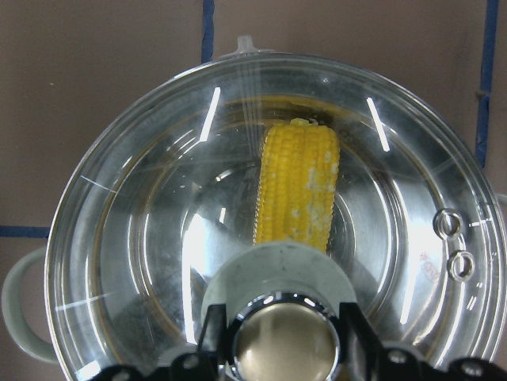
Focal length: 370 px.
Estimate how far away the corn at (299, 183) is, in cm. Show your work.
Physical size ≈ 4.9 cm
Endpoints: (259, 178), (334, 188)
Size in pixels = sqrt((334 - 259)^2 + (188 - 178)^2) = 76 px
Distance from the camera = focal length * physical size / size in pixels = 370 * 4.9 / 76 = 23.9 cm
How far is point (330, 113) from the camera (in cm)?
21.0
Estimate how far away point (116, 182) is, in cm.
20.1
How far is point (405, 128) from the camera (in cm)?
19.5
